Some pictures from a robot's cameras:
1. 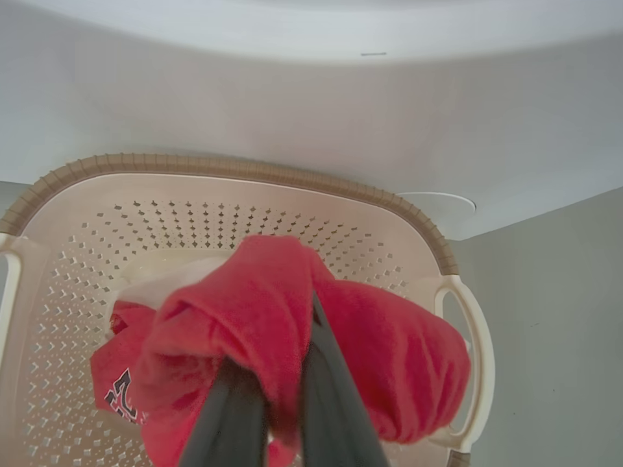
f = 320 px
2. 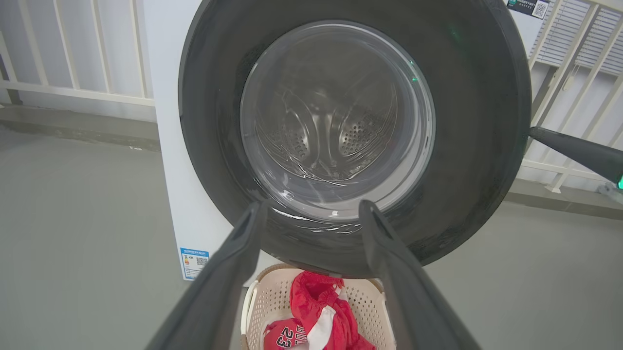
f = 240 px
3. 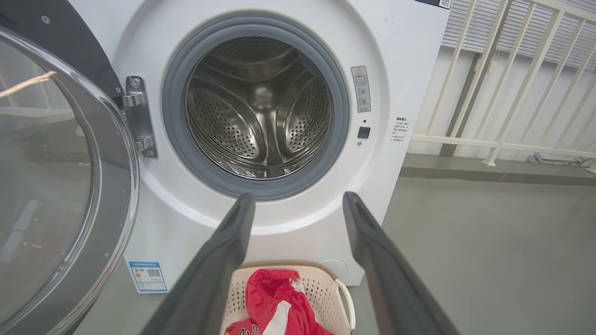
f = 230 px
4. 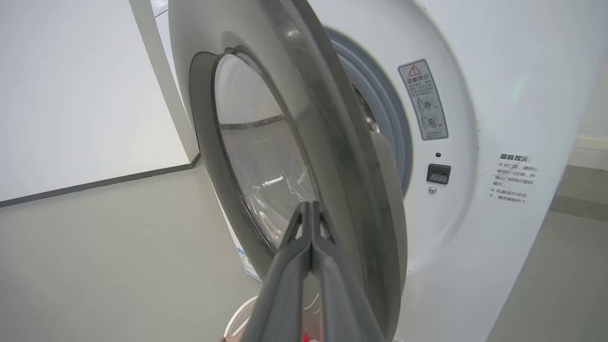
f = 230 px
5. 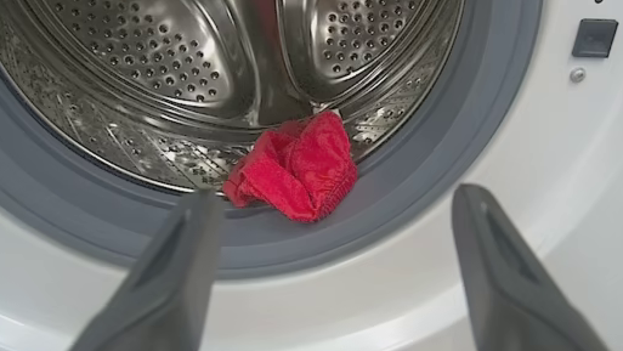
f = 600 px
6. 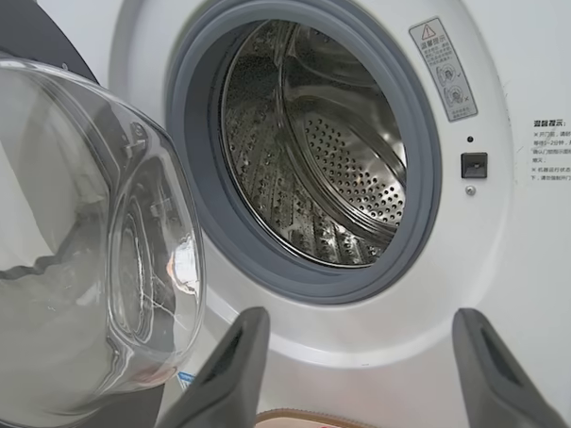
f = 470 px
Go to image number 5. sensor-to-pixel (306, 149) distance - 0.422 m
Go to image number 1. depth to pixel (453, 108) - 0.207 m
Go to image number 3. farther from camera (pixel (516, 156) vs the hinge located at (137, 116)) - pixel (516, 156)
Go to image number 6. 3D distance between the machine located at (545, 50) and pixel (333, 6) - 0.188 m
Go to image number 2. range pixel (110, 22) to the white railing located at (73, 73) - 0.384 m
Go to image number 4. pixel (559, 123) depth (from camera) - 0.175 m
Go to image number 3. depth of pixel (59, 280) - 0.264 m
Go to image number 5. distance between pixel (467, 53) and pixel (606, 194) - 0.129 m
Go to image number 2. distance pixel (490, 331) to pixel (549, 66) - 1.550 m
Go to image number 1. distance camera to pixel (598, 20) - 0.146 m
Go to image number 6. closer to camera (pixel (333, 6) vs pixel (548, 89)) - pixel (548, 89)
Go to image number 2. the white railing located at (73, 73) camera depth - 1.242 m
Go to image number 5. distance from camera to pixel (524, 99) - 0.354 m
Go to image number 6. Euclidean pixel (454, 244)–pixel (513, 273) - 0.067 m
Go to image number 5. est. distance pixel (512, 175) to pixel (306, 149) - 0.142 m
